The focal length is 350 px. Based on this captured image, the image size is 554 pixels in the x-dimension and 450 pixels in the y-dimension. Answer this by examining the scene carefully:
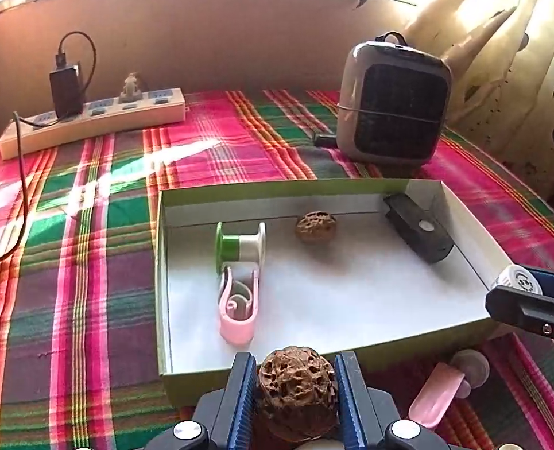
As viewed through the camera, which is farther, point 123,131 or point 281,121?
point 281,121

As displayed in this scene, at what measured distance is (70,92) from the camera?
368mm

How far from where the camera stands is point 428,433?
2.61 inches

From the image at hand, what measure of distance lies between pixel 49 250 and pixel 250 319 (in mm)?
176

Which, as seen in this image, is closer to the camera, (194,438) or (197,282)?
(194,438)

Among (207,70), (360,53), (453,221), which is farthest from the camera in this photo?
(207,70)

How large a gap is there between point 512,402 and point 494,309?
3.30 inches

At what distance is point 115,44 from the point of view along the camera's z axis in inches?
18.91

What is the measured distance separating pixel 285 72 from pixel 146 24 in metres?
0.255

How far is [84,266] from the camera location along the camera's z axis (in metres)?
0.228

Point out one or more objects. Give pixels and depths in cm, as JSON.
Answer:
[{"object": "pink clip", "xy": [237, 307], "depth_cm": 19.8}, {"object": "black remote", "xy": [420, 228], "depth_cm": 25.7}, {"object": "plaid cloth", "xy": [24, 342], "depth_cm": 17.3}, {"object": "heater", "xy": [394, 104], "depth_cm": 33.1}, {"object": "green spool", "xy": [232, 243], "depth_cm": 21.9}, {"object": "pink scoop", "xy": [437, 394], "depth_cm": 15.1}]

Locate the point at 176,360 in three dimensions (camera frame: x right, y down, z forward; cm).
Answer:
(-5.5, 7.2, 17.6)

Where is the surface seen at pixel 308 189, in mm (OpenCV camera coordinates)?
(24, -27, 272)

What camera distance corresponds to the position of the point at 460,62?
1.702 feet

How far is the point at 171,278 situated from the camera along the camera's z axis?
223 millimetres

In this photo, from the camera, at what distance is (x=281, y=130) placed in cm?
43.0

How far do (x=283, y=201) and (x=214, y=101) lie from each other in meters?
0.296

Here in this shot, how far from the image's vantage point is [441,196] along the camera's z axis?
0.295 m
